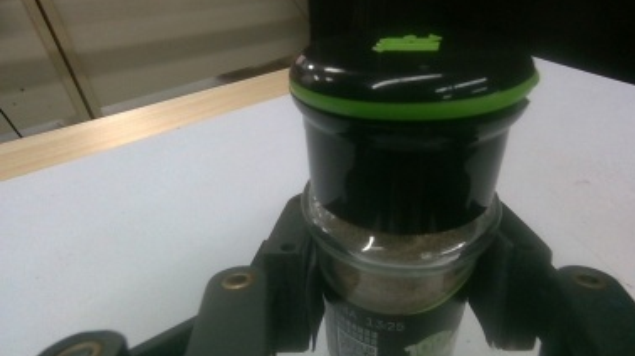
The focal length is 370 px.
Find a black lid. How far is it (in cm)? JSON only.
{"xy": [459, 74], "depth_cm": 4.7}
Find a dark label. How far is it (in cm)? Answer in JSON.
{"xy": [388, 350], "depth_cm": 7.6}
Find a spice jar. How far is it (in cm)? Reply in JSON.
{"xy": [412, 101], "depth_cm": 4.6}
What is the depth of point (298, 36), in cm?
150.9
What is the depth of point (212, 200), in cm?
21.7
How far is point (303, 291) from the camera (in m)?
0.071
